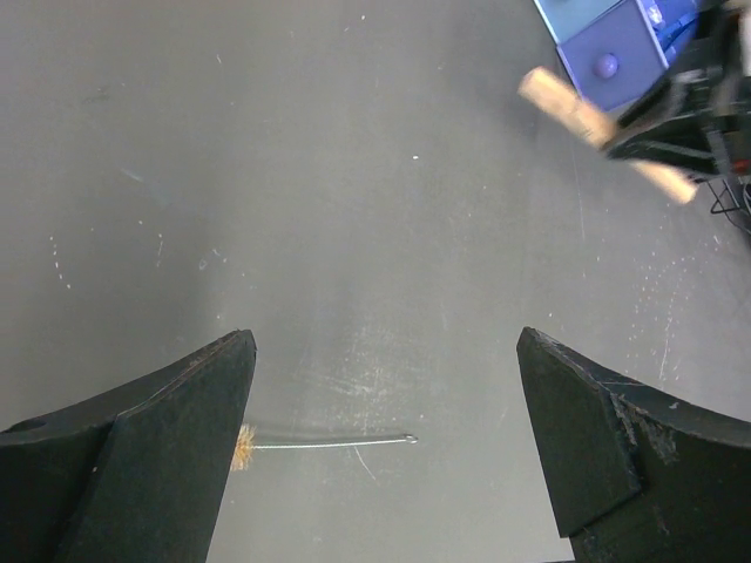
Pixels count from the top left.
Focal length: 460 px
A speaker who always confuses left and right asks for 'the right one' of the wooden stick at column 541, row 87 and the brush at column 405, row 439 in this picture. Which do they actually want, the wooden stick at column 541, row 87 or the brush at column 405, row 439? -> the brush
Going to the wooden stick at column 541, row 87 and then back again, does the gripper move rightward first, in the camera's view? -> yes
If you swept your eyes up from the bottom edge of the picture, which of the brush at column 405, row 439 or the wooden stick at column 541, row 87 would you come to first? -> the brush
